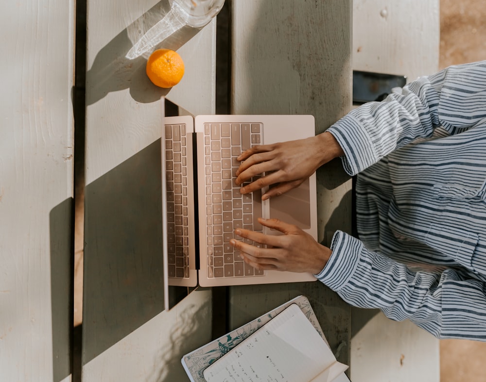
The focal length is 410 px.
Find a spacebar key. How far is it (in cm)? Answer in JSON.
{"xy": [257, 209], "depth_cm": 73.3}
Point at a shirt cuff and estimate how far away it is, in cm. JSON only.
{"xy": [354, 144], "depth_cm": 72.6}
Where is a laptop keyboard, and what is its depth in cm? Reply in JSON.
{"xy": [216, 197], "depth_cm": 72.3}
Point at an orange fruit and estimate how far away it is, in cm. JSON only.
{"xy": [164, 68], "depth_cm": 70.8}
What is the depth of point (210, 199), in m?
0.721
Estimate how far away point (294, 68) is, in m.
0.771
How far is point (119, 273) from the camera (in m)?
0.737
